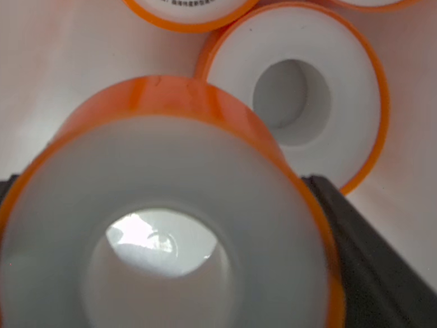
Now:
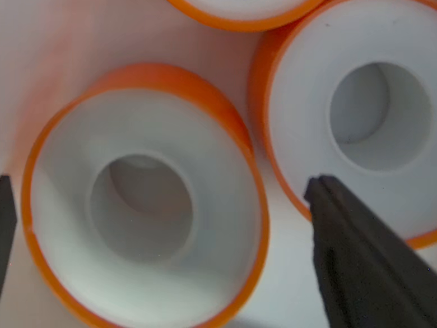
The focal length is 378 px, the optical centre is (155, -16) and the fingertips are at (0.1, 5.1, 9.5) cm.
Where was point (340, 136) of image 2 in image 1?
[269, 120]
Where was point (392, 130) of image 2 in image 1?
[309, 114]
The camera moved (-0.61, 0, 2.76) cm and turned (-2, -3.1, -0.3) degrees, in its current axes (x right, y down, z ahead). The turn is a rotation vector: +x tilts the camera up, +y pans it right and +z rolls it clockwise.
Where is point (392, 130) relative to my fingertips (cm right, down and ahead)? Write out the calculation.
Match in image 1: (309, 114)
Lens distortion: small
Corrected for the turn = (309, 114) rotated by (2, 3.1, 0.3) degrees = (331, 103)
Disparity in x = 331 - 392 = -61 px
Pixels from centre = 331 - 155 = 176 px
Depth = (focal length * move right - pixels from centre * move ahead) / disparity = (378 * (-0.61) - 176 * 2.76) / (-61) = (-230.58 - 485.76) / (-61) = -716.34 / (-61) = 11.7 cm
Right of the camera ~ 7.3 cm
Down from the camera ~ 4.3 cm
From the fingertips = (right, down, depth) - fingertips = (7.3, 4.3, 11.7) - (0.1, 5.1, 9.5) = (7.2, -0.8, 2.2) cm
Is that point where the fingertips would close? no
